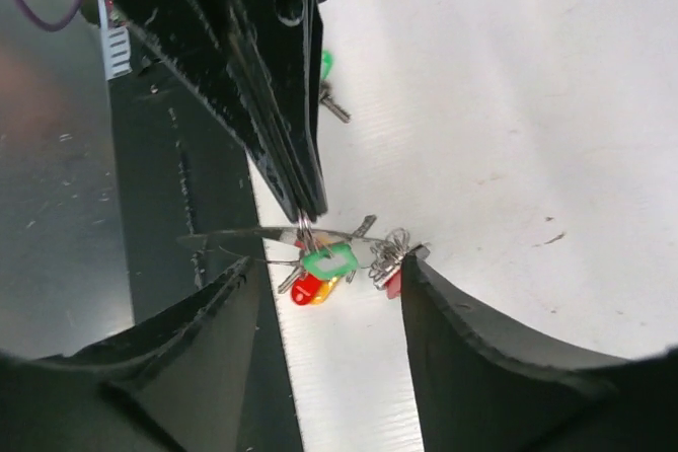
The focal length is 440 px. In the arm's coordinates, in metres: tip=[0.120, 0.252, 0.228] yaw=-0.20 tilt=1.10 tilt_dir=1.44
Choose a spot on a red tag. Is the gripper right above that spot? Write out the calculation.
Red tag: pixel (306, 287)
Where the gripper would land: (369, 289)
Gap right in the picture ~ -0.051 m
Gap up in the picture ~ 0.002 m
Picture right, in the arm's axes = (cos(yaw), sin(yaw)) = (cos(-0.20), sin(-0.20)) = (0.980, -0.199)
Picture up, in the arm's axes = (-sin(yaw), cos(yaw)) = (0.199, 0.980)
Move = gap right * picture right + gap up * picture up = -0.051 * (0.980, -0.199) + 0.002 * (0.199, 0.980) = (-0.050, 0.012) m
Goal = tip + move = (0.120, 0.252) + (-0.050, 0.012) = (0.070, 0.264) m
Distance to move = sqrt((-0.050)**2 + 0.012**2) = 0.051 m
Lined up (within 0.02 m)? 0.051 >= 0.02, so no
